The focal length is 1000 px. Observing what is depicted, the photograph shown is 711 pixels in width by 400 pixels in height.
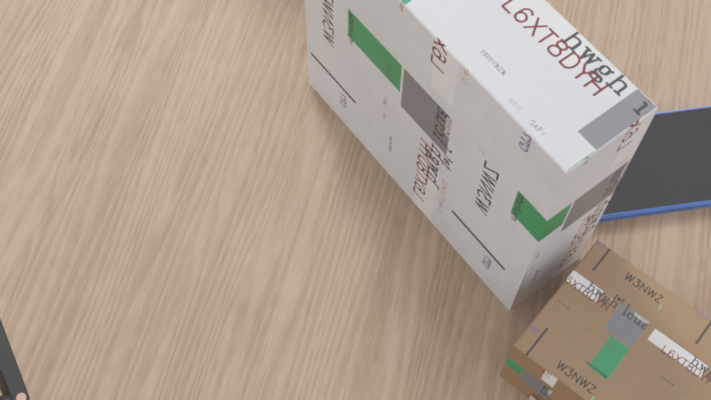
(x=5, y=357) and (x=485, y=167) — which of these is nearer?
(x=5, y=357)

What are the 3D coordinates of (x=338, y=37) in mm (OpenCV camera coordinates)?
(-10, -99, 611)

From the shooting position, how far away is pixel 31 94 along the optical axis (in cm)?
70.1

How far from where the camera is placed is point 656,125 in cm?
68.5

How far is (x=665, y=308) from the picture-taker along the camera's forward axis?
0.570 m

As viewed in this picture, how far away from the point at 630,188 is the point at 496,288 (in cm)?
11.9

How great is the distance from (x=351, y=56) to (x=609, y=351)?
0.231 m

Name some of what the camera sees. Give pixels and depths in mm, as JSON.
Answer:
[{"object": "box", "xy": [483, 122], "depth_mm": 510}]

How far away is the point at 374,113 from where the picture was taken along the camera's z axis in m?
0.632

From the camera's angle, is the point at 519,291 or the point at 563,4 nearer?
the point at 519,291

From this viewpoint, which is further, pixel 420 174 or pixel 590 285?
pixel 420 174

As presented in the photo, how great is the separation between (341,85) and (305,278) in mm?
129

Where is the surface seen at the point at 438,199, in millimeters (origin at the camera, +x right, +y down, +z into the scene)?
(52, 0, 624)

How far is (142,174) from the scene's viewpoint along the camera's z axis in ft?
2.208

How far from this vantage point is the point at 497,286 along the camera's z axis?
0.624 m

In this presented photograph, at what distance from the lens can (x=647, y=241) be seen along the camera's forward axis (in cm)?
65.4

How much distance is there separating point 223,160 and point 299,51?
0.338 ft

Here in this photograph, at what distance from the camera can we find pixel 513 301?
0.617 metres
